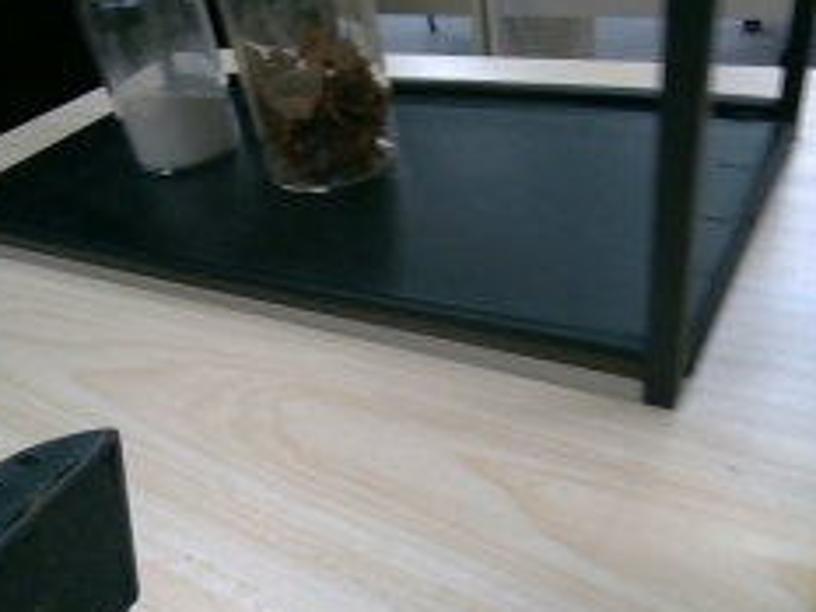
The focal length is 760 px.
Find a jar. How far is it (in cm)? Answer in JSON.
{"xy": [302, 29], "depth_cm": 31.0}
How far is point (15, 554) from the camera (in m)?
0.068
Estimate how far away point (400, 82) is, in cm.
43.3
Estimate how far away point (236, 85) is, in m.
0.489
